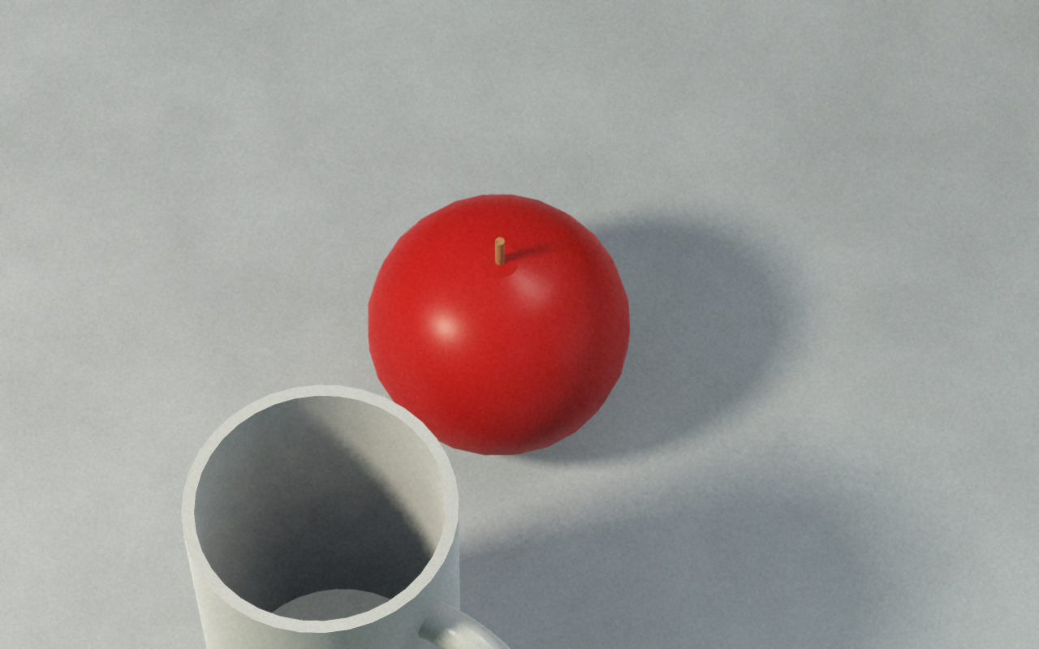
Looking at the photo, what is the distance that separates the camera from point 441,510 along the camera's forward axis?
67.9 cm

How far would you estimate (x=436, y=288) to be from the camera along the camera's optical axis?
0.747 m

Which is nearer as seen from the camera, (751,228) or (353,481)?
(353,481)

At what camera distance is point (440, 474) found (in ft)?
2.177

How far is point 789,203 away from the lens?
83.9cm

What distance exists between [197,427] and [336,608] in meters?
0.072

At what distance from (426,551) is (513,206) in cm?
10.4

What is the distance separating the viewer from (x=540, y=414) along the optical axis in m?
0.752

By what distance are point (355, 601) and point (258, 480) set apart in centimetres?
8.0

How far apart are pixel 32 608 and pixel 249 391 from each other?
3.52 inches

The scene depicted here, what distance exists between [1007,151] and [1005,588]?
0.486 feet

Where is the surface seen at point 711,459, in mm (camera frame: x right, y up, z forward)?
(55, -39, 795)

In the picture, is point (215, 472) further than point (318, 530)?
No

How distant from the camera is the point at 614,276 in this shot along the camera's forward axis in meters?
0.766

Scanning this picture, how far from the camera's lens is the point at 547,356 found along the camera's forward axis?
744mm

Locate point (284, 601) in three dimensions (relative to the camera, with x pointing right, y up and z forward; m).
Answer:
(-0.065, -0.076, 0.764)

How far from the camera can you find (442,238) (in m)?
0.756

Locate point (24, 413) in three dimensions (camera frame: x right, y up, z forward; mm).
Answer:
(-143, -26, 799)

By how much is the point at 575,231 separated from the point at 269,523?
0.391 feet

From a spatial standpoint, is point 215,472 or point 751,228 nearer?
point 215,472

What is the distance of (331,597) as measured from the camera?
2.515ft

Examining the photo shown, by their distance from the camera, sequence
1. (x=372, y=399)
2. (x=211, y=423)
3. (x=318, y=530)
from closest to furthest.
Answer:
(x=372, y=399), (x=318, y=530), (x=211, y=423)

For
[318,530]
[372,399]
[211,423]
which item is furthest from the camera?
[211,423]
